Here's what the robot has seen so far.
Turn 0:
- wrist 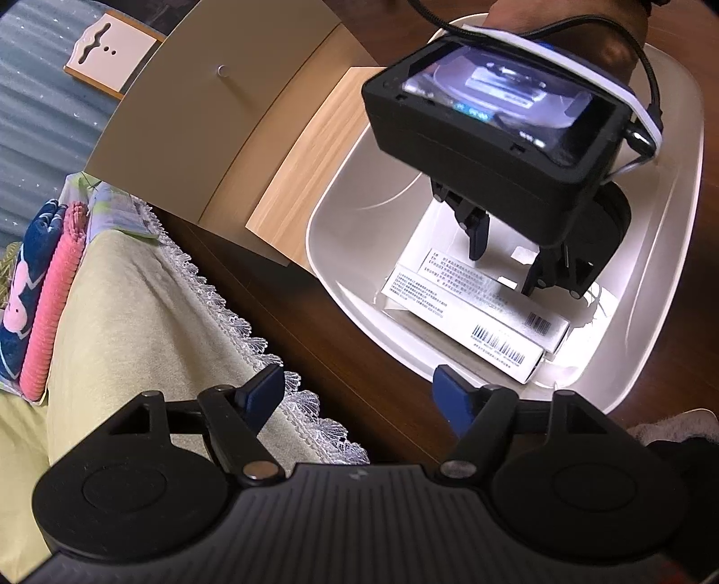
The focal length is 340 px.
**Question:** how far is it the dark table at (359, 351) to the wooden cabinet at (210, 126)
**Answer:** about 16.8 in

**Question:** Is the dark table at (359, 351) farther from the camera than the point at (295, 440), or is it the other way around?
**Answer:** the dark table at (359, 351)

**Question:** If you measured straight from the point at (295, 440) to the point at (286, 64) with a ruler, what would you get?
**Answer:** about 19.9 in

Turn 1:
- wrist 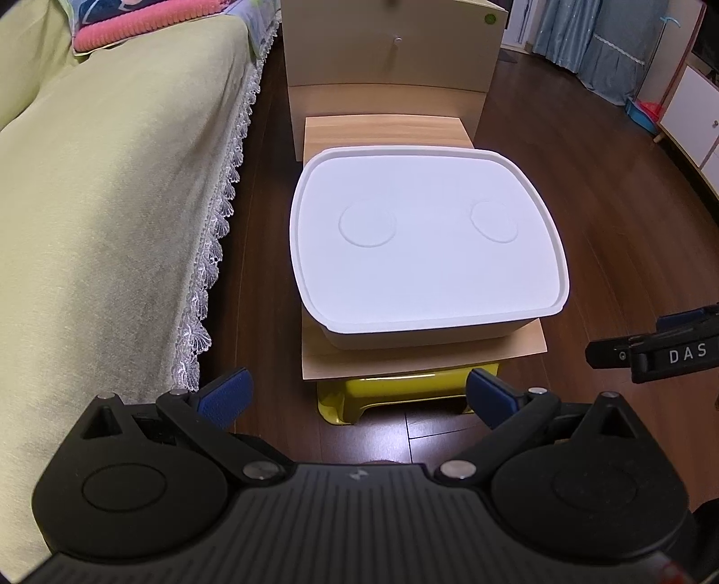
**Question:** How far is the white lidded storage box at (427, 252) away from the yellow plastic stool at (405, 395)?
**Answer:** about 7.3 in

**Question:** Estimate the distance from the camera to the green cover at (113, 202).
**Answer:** about 10.0 in

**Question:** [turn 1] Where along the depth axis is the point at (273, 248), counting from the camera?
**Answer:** about 26.9 in

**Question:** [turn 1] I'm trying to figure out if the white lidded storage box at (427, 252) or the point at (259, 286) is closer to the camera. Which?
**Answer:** the white lidded storage box at (427, 252)

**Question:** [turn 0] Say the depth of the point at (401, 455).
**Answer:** about 19.0 in

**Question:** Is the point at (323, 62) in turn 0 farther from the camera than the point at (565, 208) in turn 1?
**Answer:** no

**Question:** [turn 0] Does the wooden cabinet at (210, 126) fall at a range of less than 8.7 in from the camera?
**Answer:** no

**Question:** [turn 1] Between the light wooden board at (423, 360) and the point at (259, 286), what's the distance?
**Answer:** about 14.9 in

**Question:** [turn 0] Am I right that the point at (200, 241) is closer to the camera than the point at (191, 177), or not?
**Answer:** no

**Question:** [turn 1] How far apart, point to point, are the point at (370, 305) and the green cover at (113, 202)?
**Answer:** about 10.5 in

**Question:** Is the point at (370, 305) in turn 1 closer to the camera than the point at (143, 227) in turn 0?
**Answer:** yes

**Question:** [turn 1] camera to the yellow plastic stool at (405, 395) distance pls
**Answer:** about 15.9 in

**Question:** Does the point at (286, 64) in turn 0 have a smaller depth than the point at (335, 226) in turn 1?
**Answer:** no

